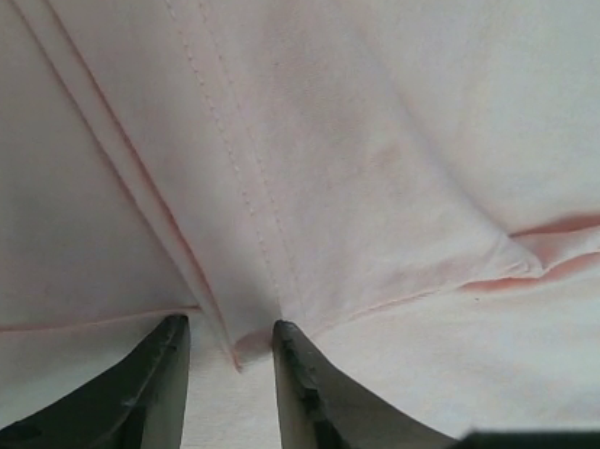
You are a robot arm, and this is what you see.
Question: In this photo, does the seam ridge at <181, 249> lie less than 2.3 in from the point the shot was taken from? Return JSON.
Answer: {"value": false}

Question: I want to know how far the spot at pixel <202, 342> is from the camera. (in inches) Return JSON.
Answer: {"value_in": 6.0}

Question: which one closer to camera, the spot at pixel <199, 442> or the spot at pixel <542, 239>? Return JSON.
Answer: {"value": "spot at pixel <199, 442>"}

